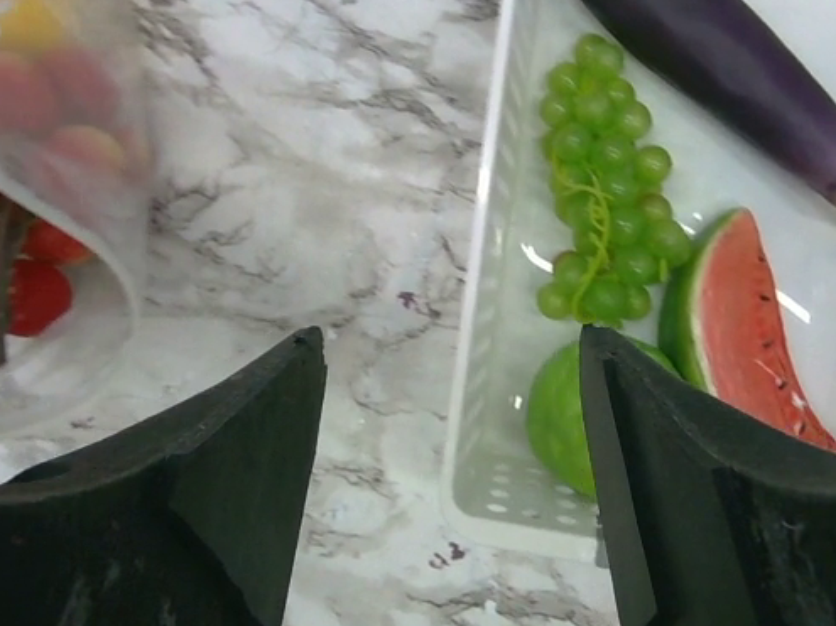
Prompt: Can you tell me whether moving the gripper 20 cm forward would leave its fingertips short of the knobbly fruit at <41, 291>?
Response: no

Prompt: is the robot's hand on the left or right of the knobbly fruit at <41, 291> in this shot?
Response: right

